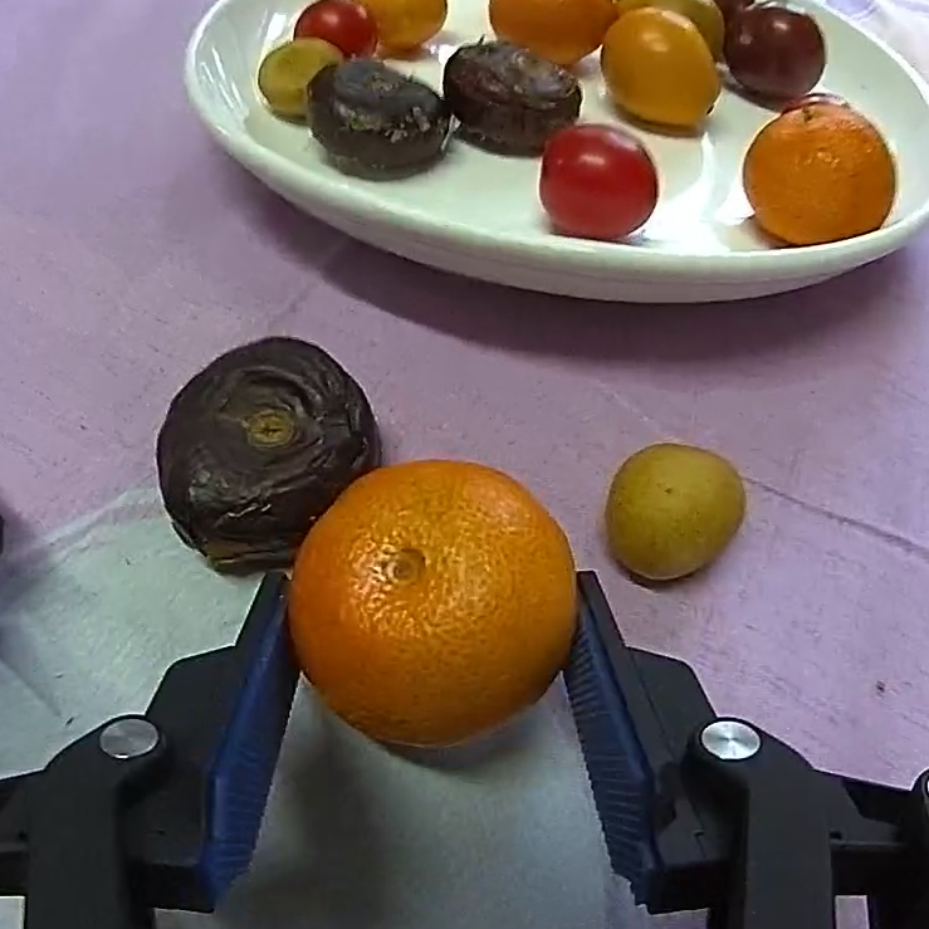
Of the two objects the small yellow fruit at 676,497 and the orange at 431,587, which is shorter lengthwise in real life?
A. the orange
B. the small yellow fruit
B
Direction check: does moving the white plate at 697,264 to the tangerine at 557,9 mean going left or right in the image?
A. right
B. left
B
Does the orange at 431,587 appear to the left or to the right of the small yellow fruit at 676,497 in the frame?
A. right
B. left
B
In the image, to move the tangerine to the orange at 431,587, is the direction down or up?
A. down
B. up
A
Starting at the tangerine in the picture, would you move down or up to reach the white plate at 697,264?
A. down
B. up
A
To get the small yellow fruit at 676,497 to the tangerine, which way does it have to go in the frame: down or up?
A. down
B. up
B
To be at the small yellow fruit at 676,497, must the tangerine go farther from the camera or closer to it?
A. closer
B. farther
A
